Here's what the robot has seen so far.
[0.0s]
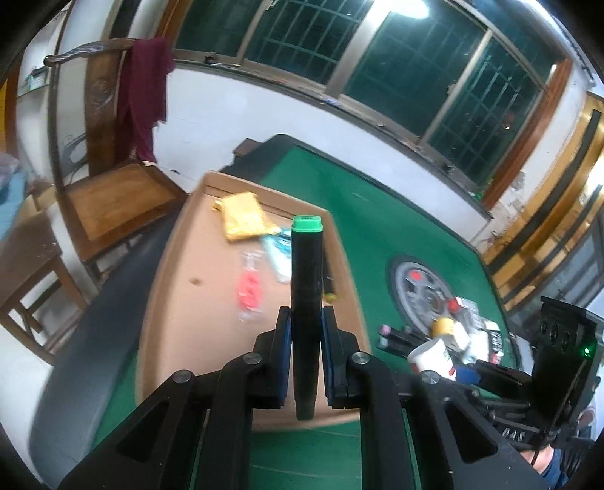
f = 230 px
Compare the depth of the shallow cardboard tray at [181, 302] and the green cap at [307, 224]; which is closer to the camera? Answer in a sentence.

That would be the green cap.

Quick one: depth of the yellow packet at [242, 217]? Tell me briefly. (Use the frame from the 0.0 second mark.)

Around 27.9 cm.

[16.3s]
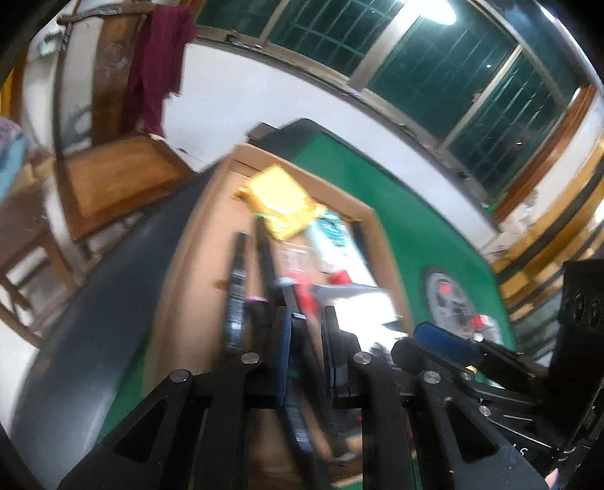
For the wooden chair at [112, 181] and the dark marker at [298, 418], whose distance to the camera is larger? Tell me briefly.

Probably the wooden chair.

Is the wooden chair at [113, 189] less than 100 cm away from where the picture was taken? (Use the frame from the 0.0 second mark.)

Yes.

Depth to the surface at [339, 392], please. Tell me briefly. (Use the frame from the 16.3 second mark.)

Depth: 6.3 cm.

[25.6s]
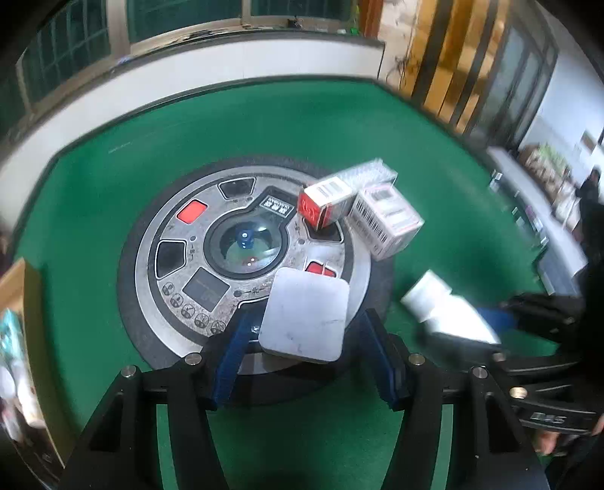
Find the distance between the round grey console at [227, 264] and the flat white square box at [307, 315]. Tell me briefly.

7.6 cm

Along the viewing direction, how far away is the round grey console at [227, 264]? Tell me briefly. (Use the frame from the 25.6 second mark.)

Roughly 16.5 cm.

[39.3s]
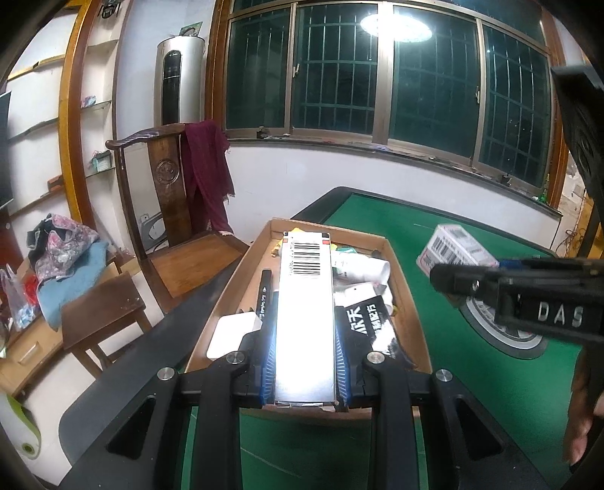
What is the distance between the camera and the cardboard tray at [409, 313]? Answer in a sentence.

That's 23.7 cm.

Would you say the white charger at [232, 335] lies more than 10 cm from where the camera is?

Yes.

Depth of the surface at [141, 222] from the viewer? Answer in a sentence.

I'd estimate 145.4 cm.

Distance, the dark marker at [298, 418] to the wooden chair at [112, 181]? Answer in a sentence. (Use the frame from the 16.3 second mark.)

That's roughly 68.4 cm.

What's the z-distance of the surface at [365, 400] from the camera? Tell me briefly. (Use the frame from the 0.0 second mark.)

Close to 6.2 cm.

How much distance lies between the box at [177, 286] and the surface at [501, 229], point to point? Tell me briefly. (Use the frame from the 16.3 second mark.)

Somewhere around 183.7 cm.

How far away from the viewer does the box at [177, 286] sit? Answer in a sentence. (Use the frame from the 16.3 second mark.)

The depth is 12.2 cm.

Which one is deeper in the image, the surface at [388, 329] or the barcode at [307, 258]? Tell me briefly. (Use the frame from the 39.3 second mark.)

Farther: the surface at [388, 329]

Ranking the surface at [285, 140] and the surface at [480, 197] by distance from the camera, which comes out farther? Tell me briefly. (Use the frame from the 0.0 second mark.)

The surface at [480, 197], by depth.

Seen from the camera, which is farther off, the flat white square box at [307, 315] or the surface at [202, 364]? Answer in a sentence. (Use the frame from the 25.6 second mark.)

The flat white square box at [307, 315] is farther.

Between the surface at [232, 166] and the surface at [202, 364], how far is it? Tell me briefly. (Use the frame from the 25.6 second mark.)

Estimated: 20.7 cm.

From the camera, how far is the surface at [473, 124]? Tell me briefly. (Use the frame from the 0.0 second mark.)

Depth: 104.8 cm.

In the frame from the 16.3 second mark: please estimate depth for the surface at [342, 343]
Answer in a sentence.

That's 8.4 cm.

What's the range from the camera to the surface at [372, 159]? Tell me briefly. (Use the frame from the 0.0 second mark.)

Roughly 122.6 cm from the viewpoint.

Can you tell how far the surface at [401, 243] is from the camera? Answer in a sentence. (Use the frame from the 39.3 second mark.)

It's roughly 43.2 cm from the lens.

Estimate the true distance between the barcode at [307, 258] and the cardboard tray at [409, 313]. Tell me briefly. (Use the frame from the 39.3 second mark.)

17.8 cm

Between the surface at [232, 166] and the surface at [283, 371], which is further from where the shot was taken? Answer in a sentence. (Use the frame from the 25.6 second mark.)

The surface at [232, 166], it's more distant.

